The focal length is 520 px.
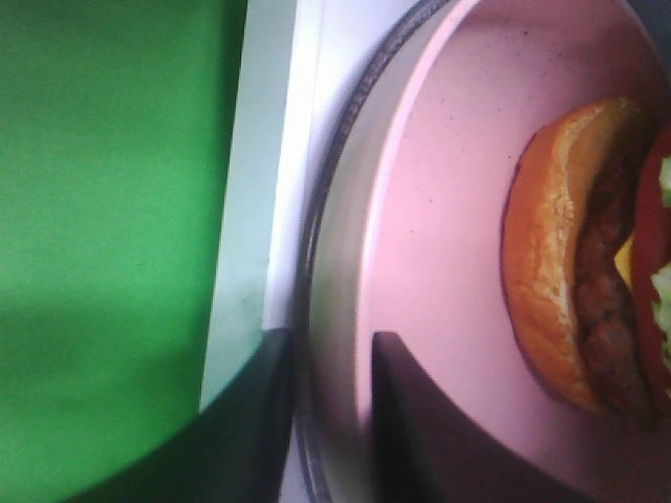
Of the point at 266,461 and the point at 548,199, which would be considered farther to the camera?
the point at 548,199

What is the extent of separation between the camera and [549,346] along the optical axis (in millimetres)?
167

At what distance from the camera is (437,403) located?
0.087m

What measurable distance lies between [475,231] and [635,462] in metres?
0.111

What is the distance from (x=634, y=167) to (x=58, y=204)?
156 millimetres

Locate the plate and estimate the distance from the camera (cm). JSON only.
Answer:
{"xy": [439, 220], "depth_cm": 15.8}

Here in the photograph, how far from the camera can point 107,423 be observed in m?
0.134

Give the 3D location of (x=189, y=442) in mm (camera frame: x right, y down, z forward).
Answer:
(-20, 29, 72)

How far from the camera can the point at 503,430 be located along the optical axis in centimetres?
17.5

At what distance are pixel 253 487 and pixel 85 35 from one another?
115 mm

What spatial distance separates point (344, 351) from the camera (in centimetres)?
10.4

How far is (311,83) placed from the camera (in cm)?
12.7

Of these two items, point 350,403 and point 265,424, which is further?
point 350,403

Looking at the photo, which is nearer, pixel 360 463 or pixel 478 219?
pixel 360 463

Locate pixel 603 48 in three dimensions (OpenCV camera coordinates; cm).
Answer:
(8.8, -6.0, 17.3)

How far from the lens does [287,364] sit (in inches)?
3.96

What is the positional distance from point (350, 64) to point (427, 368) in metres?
0.089

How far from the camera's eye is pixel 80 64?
0.424 ft

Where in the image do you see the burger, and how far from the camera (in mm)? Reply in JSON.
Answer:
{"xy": [561, 263], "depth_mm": 155}
